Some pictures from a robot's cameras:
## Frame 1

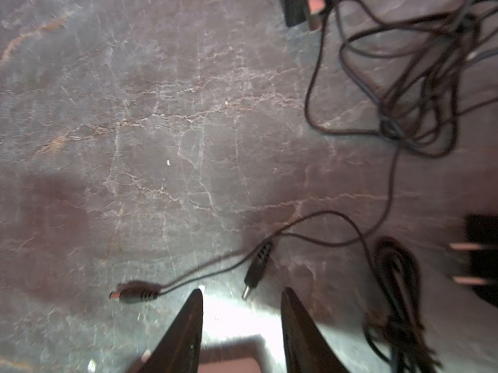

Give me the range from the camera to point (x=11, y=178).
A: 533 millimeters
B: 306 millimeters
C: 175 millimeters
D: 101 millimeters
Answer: C: 175 millimeters
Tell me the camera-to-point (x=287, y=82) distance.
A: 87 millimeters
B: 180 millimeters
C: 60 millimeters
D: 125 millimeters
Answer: D: 125 millimeters
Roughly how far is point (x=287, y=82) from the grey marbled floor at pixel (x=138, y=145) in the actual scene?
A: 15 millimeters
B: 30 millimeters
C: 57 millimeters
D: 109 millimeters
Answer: D: 109 millimeters
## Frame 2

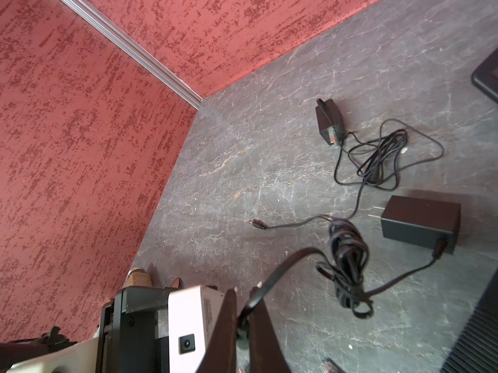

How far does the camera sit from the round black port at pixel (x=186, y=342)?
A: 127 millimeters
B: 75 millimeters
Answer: A: 127 millimeters
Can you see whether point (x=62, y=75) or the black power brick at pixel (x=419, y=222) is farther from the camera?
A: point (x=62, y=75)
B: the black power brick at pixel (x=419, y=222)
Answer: A: point (x=62, y=75)
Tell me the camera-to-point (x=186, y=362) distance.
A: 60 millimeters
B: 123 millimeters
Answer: B: 123 millimeters
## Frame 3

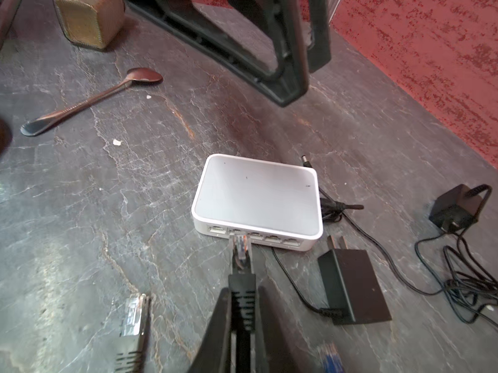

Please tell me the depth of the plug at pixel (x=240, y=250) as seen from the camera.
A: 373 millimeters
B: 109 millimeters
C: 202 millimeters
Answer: B: 109 millimeters
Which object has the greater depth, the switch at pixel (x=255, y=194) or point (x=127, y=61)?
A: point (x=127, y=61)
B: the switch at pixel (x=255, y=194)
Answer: A: point (x=127, y=61)
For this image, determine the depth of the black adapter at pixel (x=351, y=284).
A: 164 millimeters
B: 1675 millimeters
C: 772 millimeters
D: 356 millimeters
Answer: A: 164 millimeters
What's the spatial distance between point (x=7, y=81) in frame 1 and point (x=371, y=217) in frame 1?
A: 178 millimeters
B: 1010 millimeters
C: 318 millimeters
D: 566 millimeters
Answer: C: 318 millimeters
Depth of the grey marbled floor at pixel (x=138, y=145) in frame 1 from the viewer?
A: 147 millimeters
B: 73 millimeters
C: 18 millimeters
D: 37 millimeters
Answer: A: 147 millimeters
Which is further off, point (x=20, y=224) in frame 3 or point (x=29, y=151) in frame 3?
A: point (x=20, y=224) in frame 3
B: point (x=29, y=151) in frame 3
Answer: B: point (x=29, y=151) in frame 3
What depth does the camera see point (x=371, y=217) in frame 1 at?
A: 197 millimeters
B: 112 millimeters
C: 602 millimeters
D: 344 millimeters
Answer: B: 112 millimeters
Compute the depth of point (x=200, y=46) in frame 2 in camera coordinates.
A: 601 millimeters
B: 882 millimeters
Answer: A: 601 millimeters
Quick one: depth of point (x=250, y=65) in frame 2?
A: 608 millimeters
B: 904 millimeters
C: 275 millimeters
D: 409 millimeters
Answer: A: 608 millimeters
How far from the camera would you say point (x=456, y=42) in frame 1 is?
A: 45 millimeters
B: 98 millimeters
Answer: B: 98 millimeters
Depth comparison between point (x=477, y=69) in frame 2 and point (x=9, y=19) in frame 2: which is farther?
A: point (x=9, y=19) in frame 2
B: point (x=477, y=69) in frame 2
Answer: A: point (x=9, y=19) in frame 2
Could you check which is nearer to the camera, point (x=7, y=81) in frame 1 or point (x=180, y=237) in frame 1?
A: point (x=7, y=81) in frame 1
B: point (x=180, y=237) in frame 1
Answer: B: point (x=180, y=237) in frame 1
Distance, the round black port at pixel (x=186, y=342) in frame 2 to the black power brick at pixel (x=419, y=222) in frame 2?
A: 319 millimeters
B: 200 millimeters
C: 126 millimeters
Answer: B: 200 millimeters
